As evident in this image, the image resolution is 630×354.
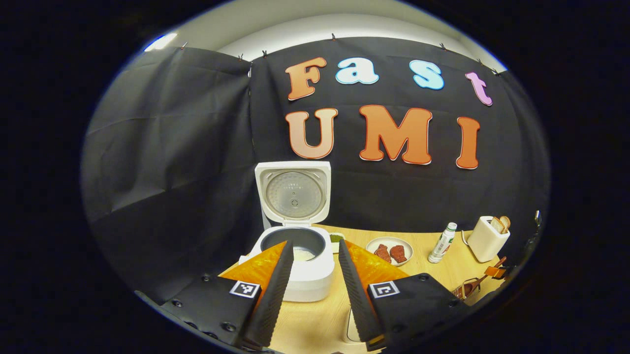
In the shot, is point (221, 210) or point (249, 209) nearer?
point (221, 210)

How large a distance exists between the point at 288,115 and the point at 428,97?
81.7cm

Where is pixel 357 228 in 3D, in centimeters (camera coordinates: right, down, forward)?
(25.2, 32.9, 85.2)

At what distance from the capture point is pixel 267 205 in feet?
1.782

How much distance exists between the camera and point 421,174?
62.4cm

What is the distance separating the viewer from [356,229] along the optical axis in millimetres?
775

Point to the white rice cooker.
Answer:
(300, 275)

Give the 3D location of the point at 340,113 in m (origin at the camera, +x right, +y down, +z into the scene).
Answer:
(0.137, -0.385, 0.745)

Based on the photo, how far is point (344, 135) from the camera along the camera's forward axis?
767 mm

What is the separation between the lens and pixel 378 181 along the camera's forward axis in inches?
29.04

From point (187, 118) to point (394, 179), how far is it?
1110mm

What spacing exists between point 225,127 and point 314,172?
28.50 inches

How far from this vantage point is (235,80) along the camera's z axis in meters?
0.823

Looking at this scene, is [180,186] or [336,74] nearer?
[180,186]

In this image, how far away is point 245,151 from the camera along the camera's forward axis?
99.4 cm

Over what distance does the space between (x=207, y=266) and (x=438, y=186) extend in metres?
1.371

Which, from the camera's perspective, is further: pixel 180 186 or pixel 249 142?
pixel 249 142

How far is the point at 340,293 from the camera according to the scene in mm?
357
